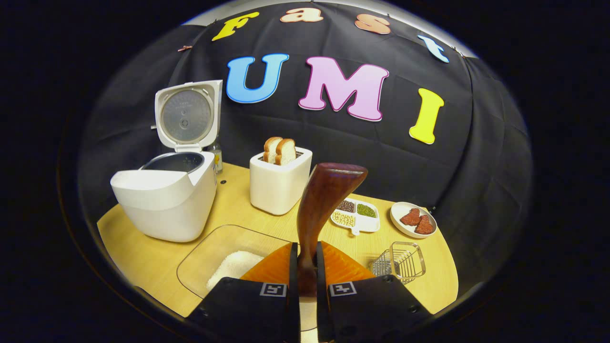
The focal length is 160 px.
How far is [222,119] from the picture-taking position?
2.112 feet

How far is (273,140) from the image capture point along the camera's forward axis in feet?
1.285

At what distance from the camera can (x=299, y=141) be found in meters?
0.665

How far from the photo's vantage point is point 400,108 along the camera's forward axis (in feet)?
1.676

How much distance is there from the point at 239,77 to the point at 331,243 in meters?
0.845

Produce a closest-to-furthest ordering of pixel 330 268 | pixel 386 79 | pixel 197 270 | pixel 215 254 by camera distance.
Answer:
1. pixel 330 268
2. pixel 197 270
3. pixel 215 254
4. pixel 386 79

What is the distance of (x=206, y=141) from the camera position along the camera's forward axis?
397 mm

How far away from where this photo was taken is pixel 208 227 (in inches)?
12.15

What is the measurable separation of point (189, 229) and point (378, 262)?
38.6 cm

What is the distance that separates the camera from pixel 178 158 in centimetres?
36.8

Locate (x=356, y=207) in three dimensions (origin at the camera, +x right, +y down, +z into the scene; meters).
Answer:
(0.167, 0.119, 0.468)

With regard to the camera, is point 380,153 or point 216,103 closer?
point 216,103

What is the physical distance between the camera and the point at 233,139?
2.270ft

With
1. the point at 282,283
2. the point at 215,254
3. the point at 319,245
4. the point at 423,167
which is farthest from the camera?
the point at 423,167

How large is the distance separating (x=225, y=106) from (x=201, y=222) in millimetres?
633

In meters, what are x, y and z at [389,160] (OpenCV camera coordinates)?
(0.380, -0.075, 0.615)

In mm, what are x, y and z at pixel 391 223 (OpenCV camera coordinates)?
(276, 177, 412)

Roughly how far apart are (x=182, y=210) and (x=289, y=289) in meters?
0.247

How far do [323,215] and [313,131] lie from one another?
1.947 feet

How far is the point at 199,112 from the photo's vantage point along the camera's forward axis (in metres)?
0.336

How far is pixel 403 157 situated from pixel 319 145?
39.8 centimetres

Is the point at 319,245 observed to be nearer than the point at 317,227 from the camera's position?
No
